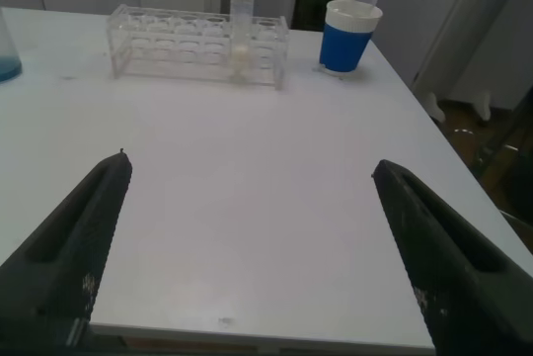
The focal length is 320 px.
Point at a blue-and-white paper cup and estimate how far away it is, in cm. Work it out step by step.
Pixel: (353, 16)
Edges: (323, 34), (369, 41)
Size in the image = √((369 − 323)² + (41 − 34)²) = 47 px
Real size ≈ 6.5 cm
Depth = focal length × real size ÷ size in the image = 320 × 6.5 ÷ 47 = 44.3 cm
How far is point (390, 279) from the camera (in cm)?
24.8
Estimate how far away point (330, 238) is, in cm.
27.3
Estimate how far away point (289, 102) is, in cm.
42.8
